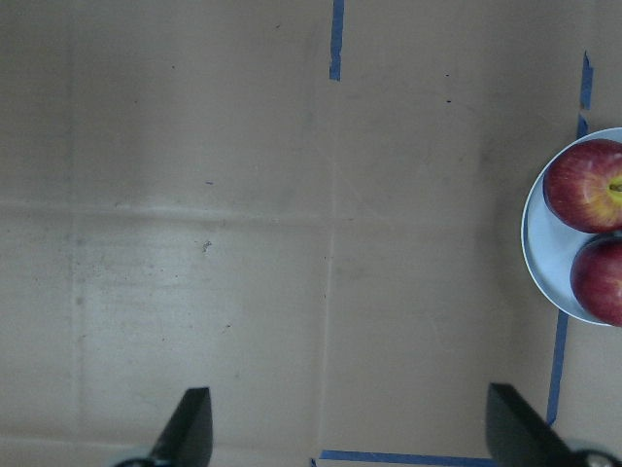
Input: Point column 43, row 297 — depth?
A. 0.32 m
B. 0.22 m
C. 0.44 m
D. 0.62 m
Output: C.
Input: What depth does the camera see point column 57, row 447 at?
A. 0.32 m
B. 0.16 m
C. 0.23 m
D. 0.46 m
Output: D.
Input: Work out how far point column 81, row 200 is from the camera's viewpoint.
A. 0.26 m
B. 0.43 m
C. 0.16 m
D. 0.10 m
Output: B.
